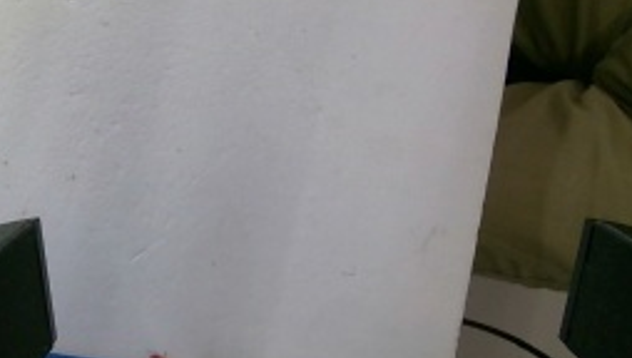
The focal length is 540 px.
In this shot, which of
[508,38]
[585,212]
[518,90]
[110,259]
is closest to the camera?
[110,259]

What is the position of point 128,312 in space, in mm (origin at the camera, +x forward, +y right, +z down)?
(246, -90, 63)

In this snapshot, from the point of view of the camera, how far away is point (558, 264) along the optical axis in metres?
0.406

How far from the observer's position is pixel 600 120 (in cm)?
40.9

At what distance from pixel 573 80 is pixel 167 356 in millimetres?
370

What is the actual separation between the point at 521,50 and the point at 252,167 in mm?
319

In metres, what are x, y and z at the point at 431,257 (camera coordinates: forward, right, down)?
(0.268, 0.055, 0.039)

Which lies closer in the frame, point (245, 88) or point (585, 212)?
point (245, 88)

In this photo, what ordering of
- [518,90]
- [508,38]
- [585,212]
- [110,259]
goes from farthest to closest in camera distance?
1. [518,90]
2. [585,212]
3. [508,38]
4. [110,259]

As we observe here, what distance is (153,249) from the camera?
249 millimetres

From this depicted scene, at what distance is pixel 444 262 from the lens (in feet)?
0.881

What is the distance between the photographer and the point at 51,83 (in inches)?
9.66

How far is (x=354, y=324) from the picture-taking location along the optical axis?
0.857 feet

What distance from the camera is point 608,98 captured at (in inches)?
16.60

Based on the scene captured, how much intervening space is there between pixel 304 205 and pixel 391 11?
3.99 inches

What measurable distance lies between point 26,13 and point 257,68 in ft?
0.363

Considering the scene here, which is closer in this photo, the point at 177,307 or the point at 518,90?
the point at 177,307

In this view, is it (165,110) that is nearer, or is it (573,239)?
(165,110)

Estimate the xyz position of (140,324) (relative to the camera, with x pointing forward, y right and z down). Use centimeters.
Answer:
(24.6, -8.4, 7.0)

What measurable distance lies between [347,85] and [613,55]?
0.273 m

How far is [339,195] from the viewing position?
26.3 cm

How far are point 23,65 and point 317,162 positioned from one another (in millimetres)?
145

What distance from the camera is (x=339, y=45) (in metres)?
0.266
